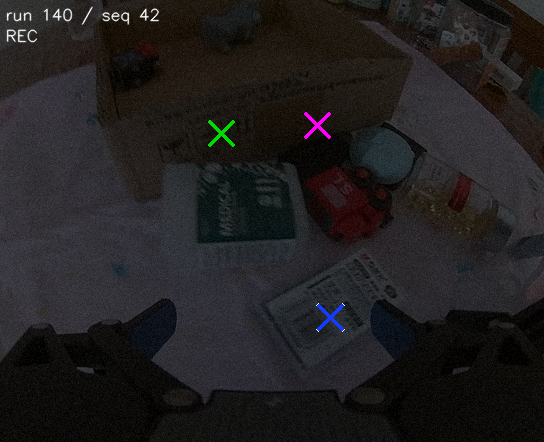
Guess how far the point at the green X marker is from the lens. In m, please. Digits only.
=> 0.205
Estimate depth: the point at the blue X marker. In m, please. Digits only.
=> 0.177
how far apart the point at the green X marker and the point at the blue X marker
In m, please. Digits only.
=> 0.136
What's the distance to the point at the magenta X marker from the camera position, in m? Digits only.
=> 0.245
